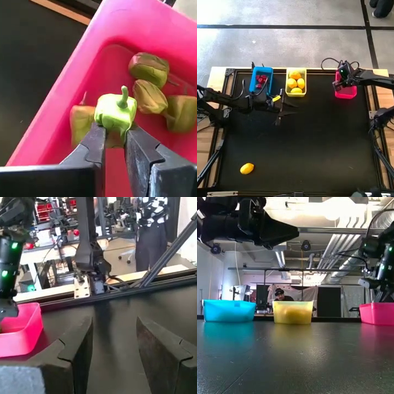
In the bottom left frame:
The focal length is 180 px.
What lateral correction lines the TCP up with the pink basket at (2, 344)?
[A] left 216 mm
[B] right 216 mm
[A]

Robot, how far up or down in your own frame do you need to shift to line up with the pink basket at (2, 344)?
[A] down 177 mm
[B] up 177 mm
[A]

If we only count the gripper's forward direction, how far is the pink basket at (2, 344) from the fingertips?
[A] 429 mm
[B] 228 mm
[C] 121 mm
[B]

